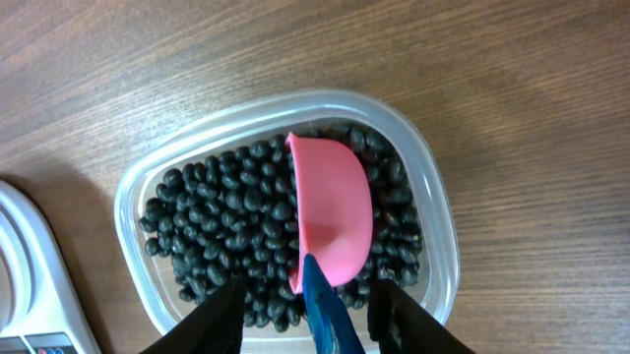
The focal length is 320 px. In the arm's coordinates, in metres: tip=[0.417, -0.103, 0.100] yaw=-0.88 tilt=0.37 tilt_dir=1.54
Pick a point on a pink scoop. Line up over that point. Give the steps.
Pink scoop: pixel (335, 212)
Spot straight below the gripper: (336, 247)
Error right in the image ≈ -0.003 m
Error up in the image ≈ 0.013 m
Image right, in the arm's axes = (cos(yaw), sin(yaw)) = (cos(-0.88), sin(-0.88)) = (0.637, -0.771)
Image up, in the arm's axes = (-sin(yaw), cos(yaw)) = (0.771, 0.637)
Move = error right * image right + error up * image up = -0.003 * (0.637, -0.771) + 0.013 * (0.771, 0.637) = (0.008, 0.011) m
Target = tip + move = (0.417, -0.103) + (0.008, 0.011) = (0.425, -0.092) m
Length of the move = sqrt(0.008^2 + 0.011^2) = 0.014 m
Lined up already (within 0.02 m)? 0.014 < 0.02, so yes
